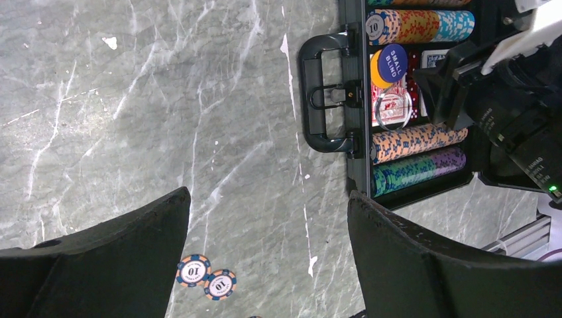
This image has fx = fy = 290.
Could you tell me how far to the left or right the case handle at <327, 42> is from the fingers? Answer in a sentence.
The TCP must translate sideways to align with the case handle at <327, 42>, by 5.6 cm right.
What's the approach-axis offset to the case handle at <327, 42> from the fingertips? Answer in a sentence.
The remaining forward travel before the fingers are even with the case handle at <327, 42> is 22.5 cm.
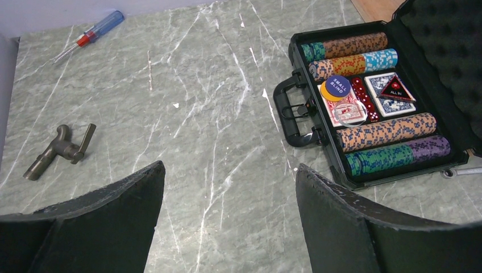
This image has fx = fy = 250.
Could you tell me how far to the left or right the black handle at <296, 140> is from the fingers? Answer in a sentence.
The TCP must translate sideways to align with the black handle at <296, 140>, by 10.5 cm right.
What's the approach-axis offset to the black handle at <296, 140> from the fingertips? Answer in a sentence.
The remaining forward travel before the fingers are even with the black handle at <296, 140> is 19.2 cm.
